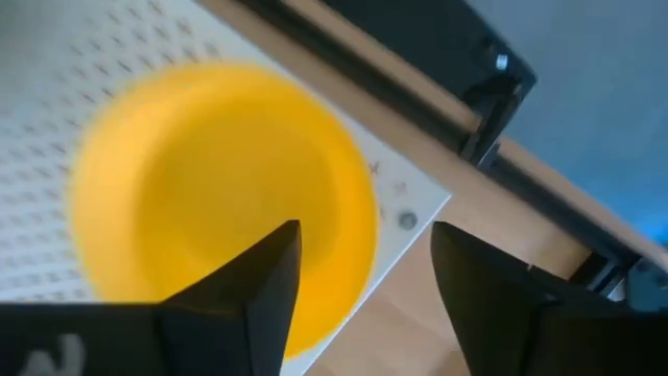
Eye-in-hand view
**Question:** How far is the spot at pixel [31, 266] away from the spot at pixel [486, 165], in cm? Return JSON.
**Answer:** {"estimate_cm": 31.4}

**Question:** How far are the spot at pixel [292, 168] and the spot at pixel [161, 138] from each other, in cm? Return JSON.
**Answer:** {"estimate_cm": 6.5}

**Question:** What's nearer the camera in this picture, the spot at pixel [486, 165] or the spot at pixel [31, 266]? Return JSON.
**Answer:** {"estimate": "spot at pixel [31, 266]"}

